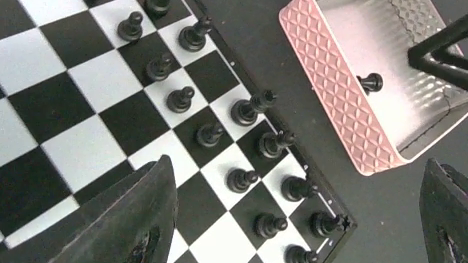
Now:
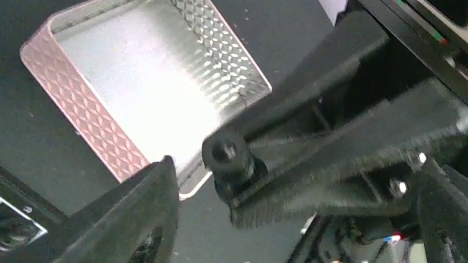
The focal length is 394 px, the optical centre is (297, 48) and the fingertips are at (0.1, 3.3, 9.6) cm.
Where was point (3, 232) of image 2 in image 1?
[269, 141]
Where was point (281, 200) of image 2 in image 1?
out of view
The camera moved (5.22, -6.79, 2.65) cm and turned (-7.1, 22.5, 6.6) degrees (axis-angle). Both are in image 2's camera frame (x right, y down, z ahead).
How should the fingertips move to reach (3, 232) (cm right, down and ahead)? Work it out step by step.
In image 1: (269, 141)
Lens distortion: small
Without the rotation = (269, 141) rotated by (7.1, -22.5, -6.6) degrees = (113, 110)
Shift in y = 110 − 232 = -122 px
Pixels from centre = 110 − 48 = 62 px
Depth = (focal length × move down − pixels from centre × move ahead) / shift = (394 × (-6.79) − 62 × 2.65) / (-122) = (-2675.26 − 164.3) / (-122) = -2839.56 / (-122) = 23.3 cm
Right of the camera ≈ -17.6 cm
Down from the camera ≈ 11.0 cm
Offset = (right, down, depth) − fingertips = (-17.6, 11.0, 23.3) − (0.1, 3.3, 9.6) = (-17.7, 7.7, 13.7) cm
Between the fingers? no
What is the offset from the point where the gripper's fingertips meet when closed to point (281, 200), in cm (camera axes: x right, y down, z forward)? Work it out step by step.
In image 1: out of view, so can't triangulate
Estimated depth ≈ 12.3 cm
Right of the camera = (x − centre x) × depth / focal length = (281 − 297) × 12.3 / 394 = -0.5 cm
Down from the camera = (y − centre y) × depth / focal length = (200 − 48) × 12.3 / 394 = 4.7 cm
Offset = (right, down, depth) − fingertips = (-0.5, 4.7, 12.3) − (0.1, 3.3, 9.6) = (-0.6, 1.4, 2.7) cm
Between the fingers? no
